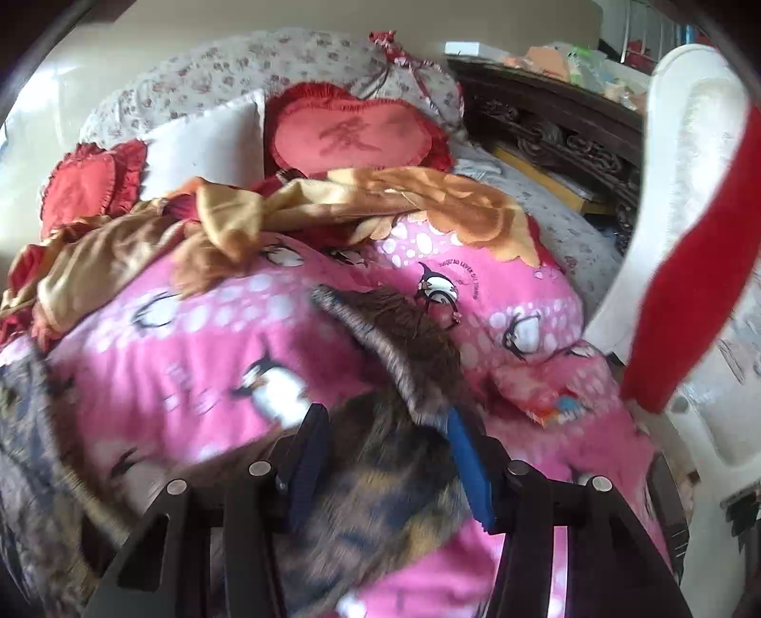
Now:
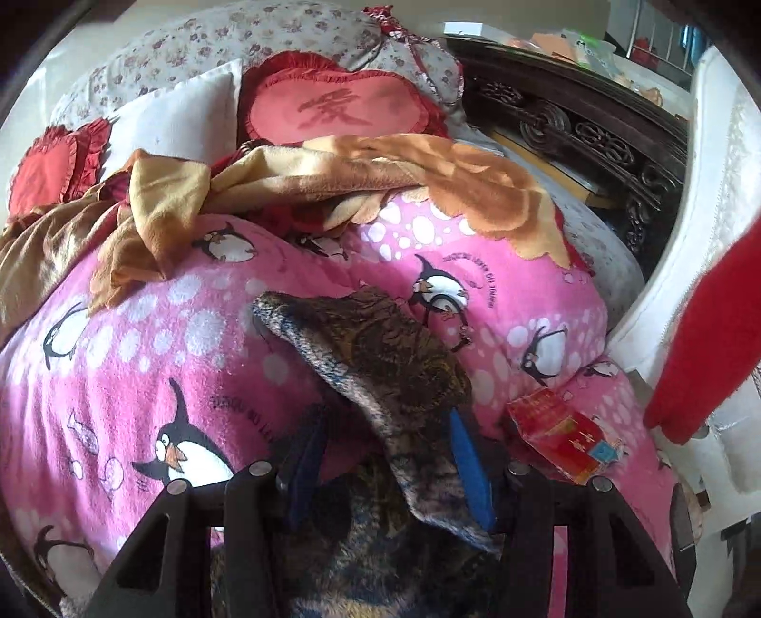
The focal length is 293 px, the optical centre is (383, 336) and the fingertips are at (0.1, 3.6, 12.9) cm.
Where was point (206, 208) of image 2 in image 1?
[262, 227]
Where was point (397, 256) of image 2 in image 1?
[405, 263]
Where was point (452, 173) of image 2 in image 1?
[443, 200]
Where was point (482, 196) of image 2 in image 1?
[466, 216]
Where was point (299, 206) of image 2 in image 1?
[329, 226]
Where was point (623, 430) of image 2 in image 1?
[597, 399]
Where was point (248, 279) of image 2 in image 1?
[303, 277]
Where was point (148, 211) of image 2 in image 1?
[220, 228]
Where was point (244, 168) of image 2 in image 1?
[286, 196]
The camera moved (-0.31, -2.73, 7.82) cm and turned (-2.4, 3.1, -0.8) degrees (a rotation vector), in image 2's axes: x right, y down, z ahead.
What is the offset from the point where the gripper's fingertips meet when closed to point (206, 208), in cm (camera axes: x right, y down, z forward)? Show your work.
Match in image 1: (262, 227)
Lens distortion: too large to triangulate
Depth ≈ 19.9 cm
Right of the camera ≈ -15.1 cm
Down from the camera ≈ -10.9 cm
Offset = (right, down, depth) − fingertips = (-15.1, -10.9, 19.9) − (0.1, 3.6, 12.9) = (-15.2, -14.5, 7.0) cm
Would the fingertips close on that exact spot? no
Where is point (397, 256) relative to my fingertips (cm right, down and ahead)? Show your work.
Match in image 1: (405, 263)
Lens distortion: small
Without the rotation = (405, 263) rotated by (2.4, -3.1, 0.8) degrees = (390, 250)
Disparity in x = 390 − 397 = -7 px, too small to triangulate
Depth ≈ 24.3 cm
Right of the camera ≈ 1.2 cm
Down from the camera ≈ -6.8 cm
Offset = (right, down, depth) − fingertips = (1.2, -6.8, 24.3) − (0.1, 3.6, 12.9) = (1.1, -10.4, 11.4) cm
Would the fingertips close on that exact spot? no
